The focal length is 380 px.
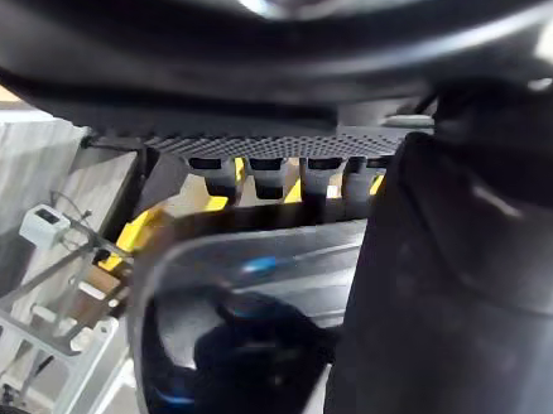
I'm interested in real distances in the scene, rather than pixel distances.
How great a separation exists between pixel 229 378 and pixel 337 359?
8.7 centimetres

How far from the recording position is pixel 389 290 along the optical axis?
0.056 meters

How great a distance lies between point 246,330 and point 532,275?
107mm

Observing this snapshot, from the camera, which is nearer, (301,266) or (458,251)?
(458,251)

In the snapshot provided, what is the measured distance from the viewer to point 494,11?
0.134 feet

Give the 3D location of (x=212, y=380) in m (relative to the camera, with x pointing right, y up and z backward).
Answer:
(-0.025, -0.067, -0.142)

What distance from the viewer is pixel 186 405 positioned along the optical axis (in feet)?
0.465

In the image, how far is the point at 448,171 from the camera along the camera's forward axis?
0.047m

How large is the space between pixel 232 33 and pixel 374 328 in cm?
4.8

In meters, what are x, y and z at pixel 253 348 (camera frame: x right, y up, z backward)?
(-0.009, -0.053, -0.139)

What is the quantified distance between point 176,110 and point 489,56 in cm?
4.3

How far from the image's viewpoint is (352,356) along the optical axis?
0.065 meters

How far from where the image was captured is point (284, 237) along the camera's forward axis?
0.389ft

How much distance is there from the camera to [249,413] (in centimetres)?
14.9

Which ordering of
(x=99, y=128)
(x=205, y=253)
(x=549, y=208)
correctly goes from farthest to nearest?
(x=205, y=253), (x=99, y=128), (x=549, y=208)

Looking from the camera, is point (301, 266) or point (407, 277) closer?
point (407, 277)

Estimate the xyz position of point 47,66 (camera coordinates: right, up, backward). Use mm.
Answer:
(-32, 19, -55)

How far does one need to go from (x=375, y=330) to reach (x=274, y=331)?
0.084m

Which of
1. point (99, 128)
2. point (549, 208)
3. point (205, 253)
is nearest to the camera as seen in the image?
point (549, 208)

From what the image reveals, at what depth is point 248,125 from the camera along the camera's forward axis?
0.202 feet

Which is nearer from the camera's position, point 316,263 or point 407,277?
point 407,277

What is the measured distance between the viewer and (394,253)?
0.180ft

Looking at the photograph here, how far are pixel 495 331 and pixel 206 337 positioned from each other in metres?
0.106
